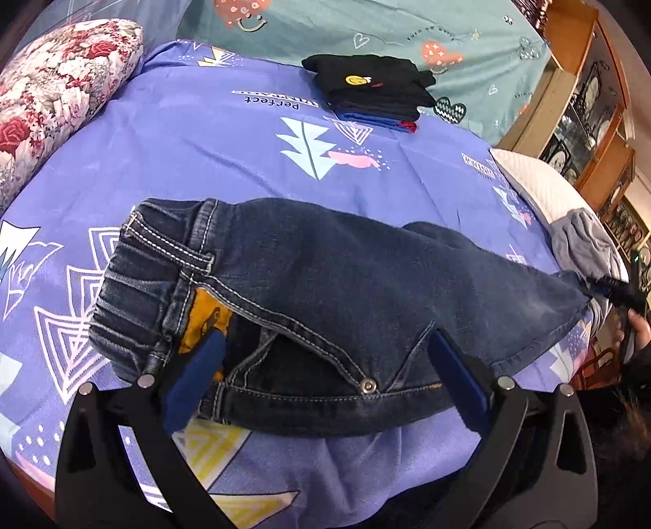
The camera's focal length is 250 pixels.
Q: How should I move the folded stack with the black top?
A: Support it from underneath and keep it level so it stays folded.
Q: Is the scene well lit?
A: Yes, the bed is brightly lit and its printed patterns are easy to see.
Q: How far apart, point to point, are the spot at pixel (x=344, y=411) and the purple sheet at pixel (x=211, y=162)? (in centimetres)
A: 28.4
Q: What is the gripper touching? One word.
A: Jeans
